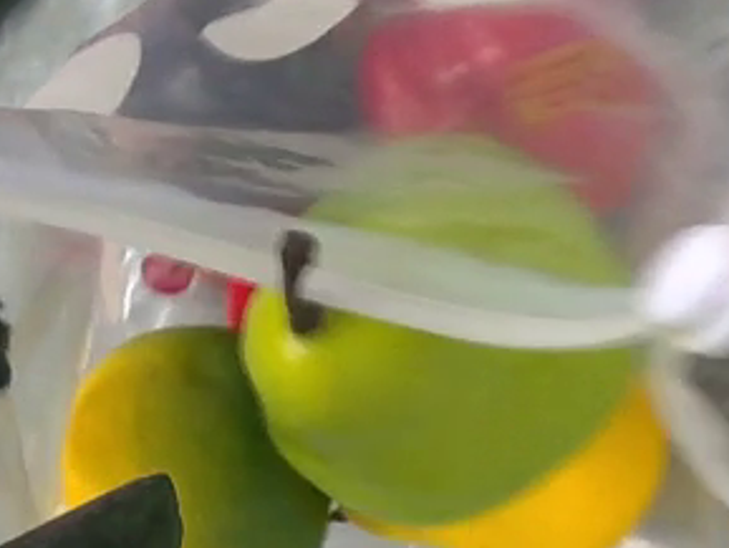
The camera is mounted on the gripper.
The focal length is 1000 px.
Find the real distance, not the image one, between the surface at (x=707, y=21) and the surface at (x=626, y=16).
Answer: Approx. 1.0 in.
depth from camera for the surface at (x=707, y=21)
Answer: Approx. 11.5 in.
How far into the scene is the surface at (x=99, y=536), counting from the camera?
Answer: Approx. 4.9 in.
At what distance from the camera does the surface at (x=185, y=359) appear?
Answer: Approx. 9.2 in.
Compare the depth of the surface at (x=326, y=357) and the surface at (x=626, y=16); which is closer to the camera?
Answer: The surface at (x=326, y=357).
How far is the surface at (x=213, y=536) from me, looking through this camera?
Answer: Approx. 8.6 in.
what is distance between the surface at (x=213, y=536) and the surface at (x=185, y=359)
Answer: Approx. 1.6 in.
